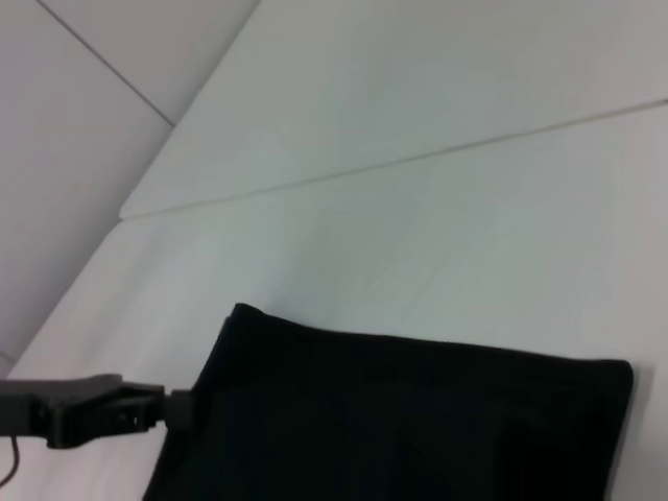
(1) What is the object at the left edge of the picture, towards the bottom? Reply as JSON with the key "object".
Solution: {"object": "robot gripper"}
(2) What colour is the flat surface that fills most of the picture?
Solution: White or pale grey.
(3) Give me the direct distance from the shirt at pixel [397, 419] to point [484, 328].
Solution: 67 millimeters.
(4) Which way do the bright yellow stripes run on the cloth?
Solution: The cloth has no yellow stripes.
(5) Please tell me the depth of point [639, 48] as seen from the camera.
Solution: 392 millimeters.
(6) From where this photo was taken, how far away is the shirt at pixel [397, 419]?
Solution: 314 millimeters.
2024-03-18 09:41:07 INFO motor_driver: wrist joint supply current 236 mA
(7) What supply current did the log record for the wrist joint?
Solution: The log recorded a wrist joint supply current of 236 mA.
